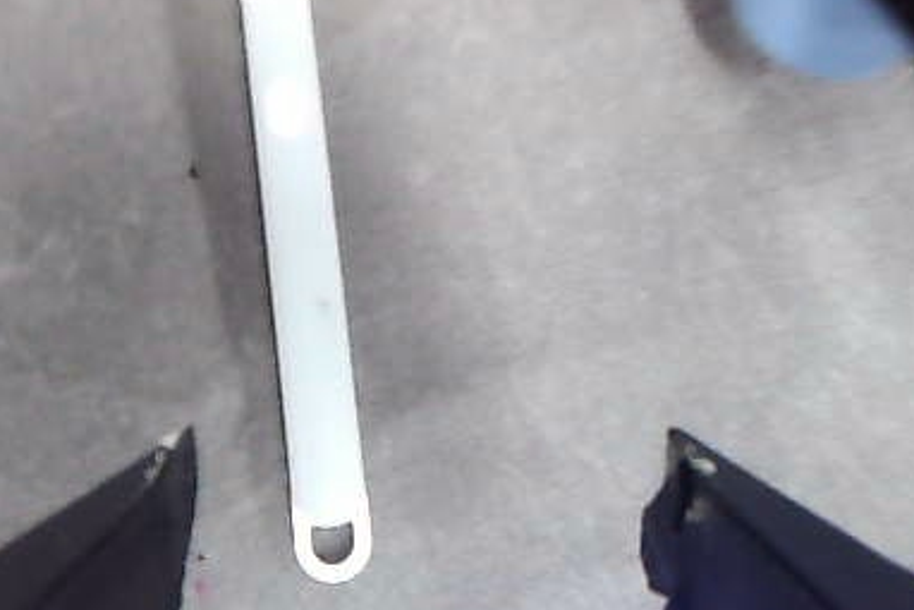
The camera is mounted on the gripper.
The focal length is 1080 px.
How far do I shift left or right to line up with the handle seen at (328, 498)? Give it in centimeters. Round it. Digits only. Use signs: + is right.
-3

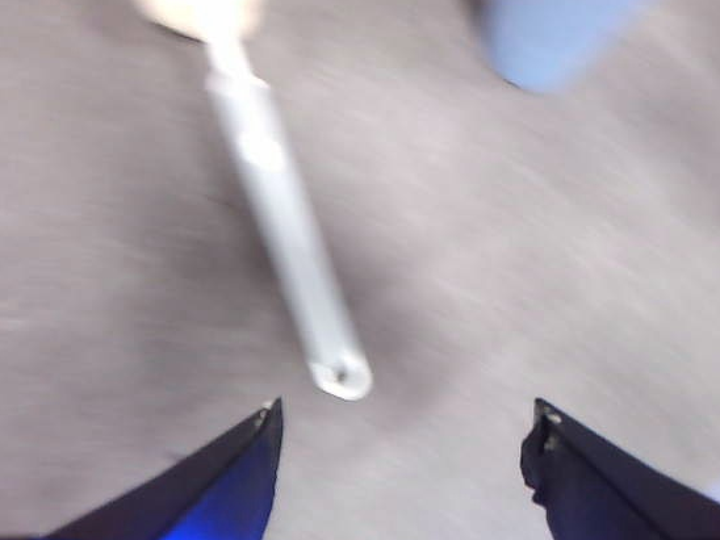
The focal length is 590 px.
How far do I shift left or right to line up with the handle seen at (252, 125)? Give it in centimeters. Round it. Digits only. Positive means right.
-7

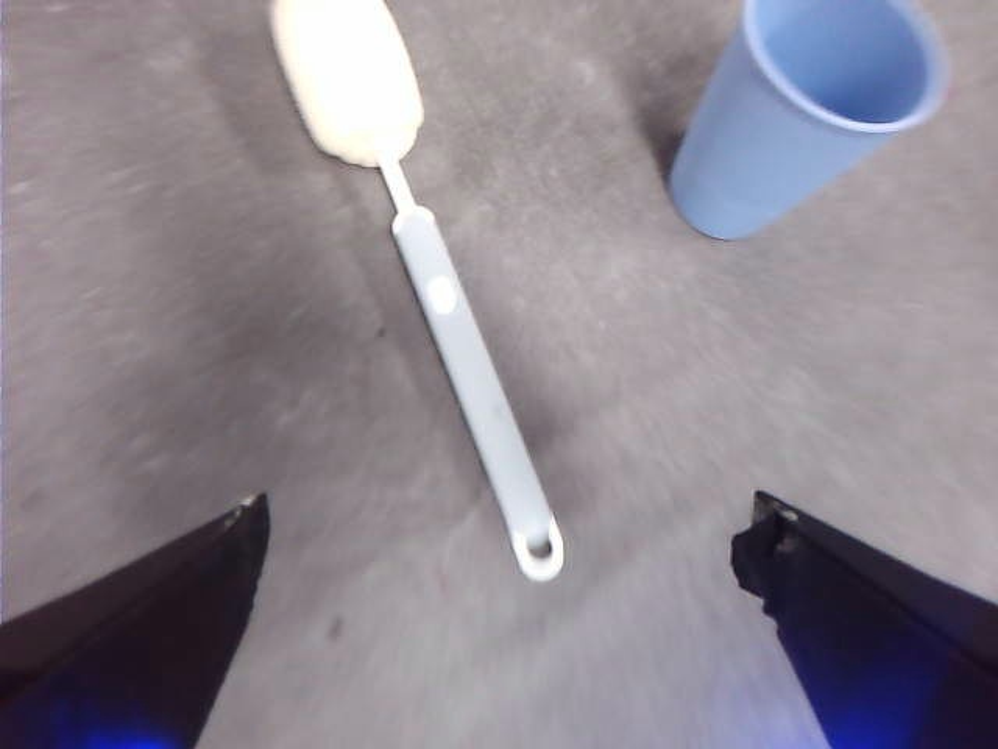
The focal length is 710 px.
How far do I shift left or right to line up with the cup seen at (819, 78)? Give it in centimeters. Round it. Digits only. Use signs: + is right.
13

